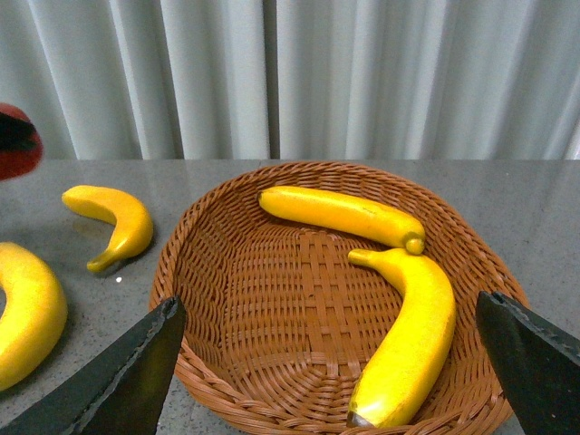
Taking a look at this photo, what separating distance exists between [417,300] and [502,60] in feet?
1.662

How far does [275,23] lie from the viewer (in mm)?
550

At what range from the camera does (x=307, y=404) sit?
0.233 meters

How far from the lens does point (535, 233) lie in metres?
0.425

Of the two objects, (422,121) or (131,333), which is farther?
(422,121)

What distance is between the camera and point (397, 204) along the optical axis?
39.0cm

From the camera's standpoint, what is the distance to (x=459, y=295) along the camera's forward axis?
28.5 cm

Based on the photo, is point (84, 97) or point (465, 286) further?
point (84, 97)

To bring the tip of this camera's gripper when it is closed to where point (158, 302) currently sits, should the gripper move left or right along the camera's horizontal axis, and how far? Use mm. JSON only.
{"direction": "left", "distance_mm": 93}

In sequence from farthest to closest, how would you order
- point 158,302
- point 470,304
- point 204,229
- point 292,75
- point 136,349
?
point 292,75
point 204,229
point 470,304
point 158,302
point 136,349

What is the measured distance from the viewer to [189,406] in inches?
9.45

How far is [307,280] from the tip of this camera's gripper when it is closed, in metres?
0.238

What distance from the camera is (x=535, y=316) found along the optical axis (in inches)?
3.40

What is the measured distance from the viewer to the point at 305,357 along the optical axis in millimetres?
265

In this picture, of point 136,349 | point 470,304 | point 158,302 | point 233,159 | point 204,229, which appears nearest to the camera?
point 136,349

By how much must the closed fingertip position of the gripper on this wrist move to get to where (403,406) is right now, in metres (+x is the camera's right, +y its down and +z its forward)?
(0.053, 0.077, 0.093)

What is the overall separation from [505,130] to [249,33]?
0.478 meters

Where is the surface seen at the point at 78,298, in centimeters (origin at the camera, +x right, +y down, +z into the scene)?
(-19.6, 7.1, 33.1)

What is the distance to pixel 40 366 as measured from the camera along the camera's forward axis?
267mm

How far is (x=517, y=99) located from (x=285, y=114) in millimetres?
400

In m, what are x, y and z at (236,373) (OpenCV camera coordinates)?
(-0.037, 0.105, 0.249)

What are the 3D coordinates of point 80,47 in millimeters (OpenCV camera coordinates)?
(-325, -270, 553)

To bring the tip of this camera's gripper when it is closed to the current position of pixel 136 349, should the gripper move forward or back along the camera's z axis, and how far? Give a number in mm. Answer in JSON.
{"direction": "back", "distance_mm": 25}

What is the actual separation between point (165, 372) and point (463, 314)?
0.809 ft

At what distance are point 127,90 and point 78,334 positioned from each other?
44.9 centimetres

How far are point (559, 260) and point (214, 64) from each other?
554mm
